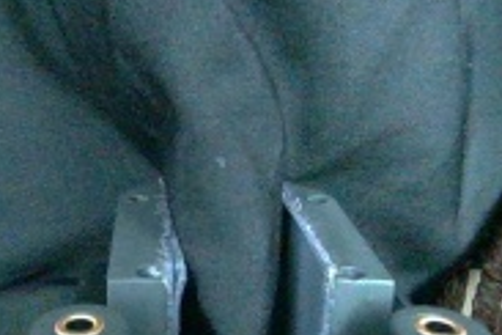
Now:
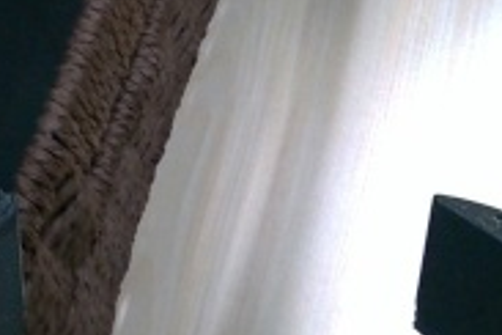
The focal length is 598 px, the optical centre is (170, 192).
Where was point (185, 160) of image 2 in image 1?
out of view
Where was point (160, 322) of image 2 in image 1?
out of view
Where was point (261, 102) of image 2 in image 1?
out of view
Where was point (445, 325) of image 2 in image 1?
on the gripper
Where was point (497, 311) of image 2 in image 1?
on the gripper
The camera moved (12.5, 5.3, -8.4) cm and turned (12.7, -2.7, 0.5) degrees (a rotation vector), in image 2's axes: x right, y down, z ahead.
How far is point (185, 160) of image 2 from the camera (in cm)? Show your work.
Same point in image 1: out of view, so can't triangulate
Estimated depth ≈ 26.3 cm
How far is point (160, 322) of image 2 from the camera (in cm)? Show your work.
Same point in image 1: out of view, so can't triangulate
Estimated depth ≈ 24.1 cm
